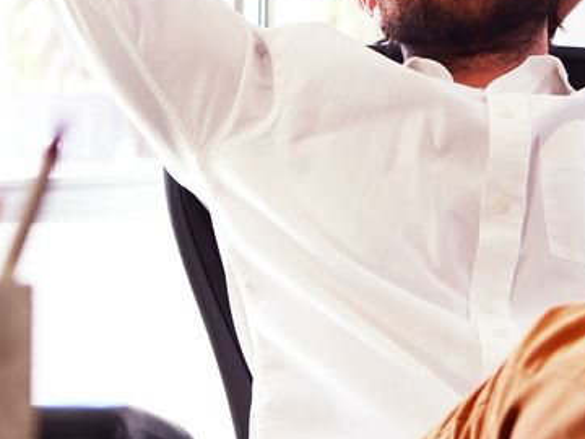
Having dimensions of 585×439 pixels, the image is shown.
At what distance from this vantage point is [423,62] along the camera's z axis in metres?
1.91

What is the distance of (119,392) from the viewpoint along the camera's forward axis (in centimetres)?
353

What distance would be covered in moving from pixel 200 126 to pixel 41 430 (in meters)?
0.67

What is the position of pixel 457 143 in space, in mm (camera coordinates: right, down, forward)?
(179, -82, 1743)

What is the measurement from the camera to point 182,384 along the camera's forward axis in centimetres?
339

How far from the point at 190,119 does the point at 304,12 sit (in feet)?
5.63

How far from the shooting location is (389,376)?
1642 millimetres

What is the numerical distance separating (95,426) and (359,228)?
547 mm

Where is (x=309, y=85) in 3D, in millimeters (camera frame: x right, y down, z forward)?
(19, -148, 1790)

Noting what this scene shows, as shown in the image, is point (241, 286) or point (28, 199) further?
point (241, 286)

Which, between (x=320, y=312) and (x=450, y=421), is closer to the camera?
(x=450, y=421)

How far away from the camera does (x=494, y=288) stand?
1.67 metres

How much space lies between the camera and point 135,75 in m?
1.85

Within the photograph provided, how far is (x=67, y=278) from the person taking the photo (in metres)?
3.61

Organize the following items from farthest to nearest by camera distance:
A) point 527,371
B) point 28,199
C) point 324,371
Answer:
point 324,371 > point 527,371 > point 28,199

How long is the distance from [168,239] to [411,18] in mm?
1521

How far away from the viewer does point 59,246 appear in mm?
3639

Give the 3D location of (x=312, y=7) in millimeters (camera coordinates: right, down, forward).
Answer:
(44, -459, 3494)

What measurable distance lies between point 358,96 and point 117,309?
1.82 meters

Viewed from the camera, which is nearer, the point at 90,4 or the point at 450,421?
the point at 450,421

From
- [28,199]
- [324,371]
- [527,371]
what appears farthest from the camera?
[324,371]

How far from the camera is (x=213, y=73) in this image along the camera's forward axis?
1.82m

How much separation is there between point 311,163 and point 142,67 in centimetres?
23
